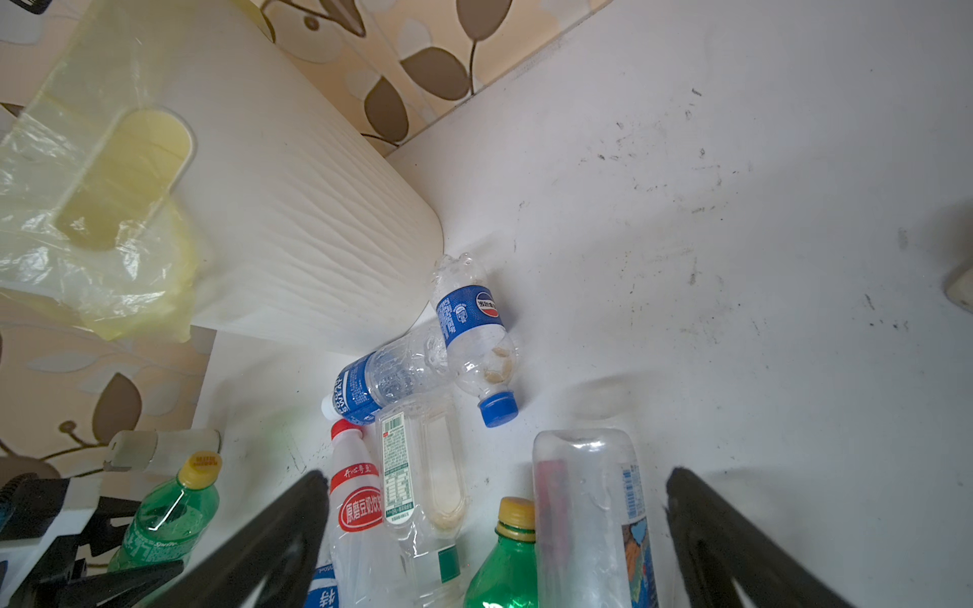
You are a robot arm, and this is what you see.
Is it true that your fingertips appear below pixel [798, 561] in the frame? No.
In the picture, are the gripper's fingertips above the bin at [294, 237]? No.
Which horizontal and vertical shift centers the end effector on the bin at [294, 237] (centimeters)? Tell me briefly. Approximately 16.0 cm to the left and 0.8 cm up.
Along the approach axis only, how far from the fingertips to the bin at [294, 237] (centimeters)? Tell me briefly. 19.6 cm more.
